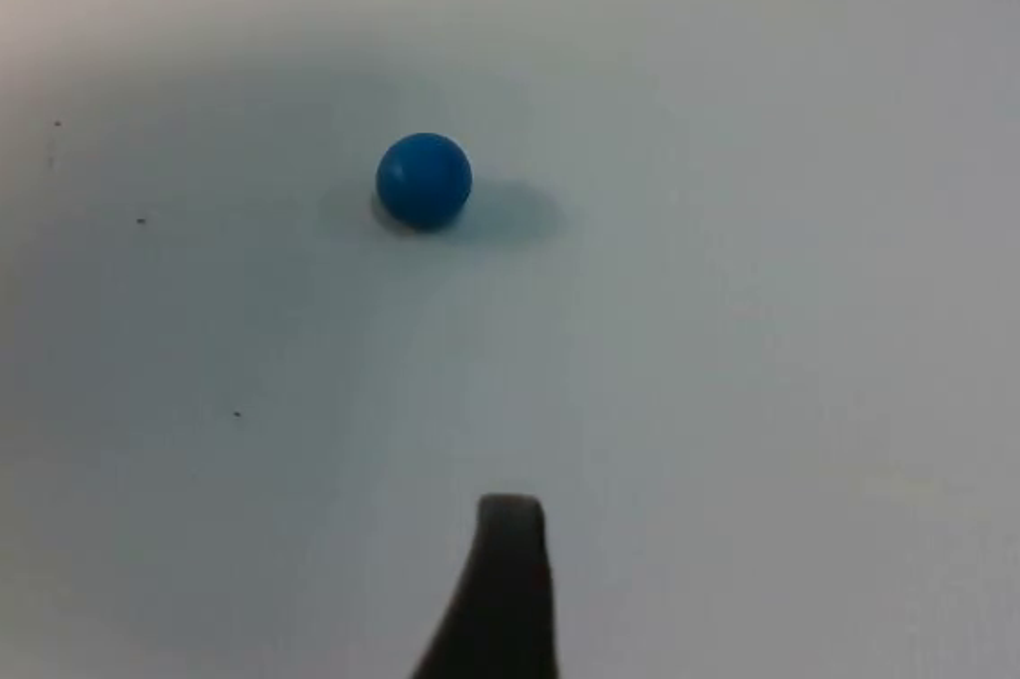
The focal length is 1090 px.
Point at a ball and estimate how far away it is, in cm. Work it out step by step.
Position in the image: (421, 180)
Edge pixels: (423, 133), (423, 232)
Span in pixels = 232 − 133 = 99 px
Actual span ≈ 4.6 cm
Distance from the camera = focal length × actual span / span in pixels = 1090 × 4.6 / 99 = 50.6 cm
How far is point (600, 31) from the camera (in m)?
0.62
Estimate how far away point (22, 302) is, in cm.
48.5
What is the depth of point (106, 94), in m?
0.57
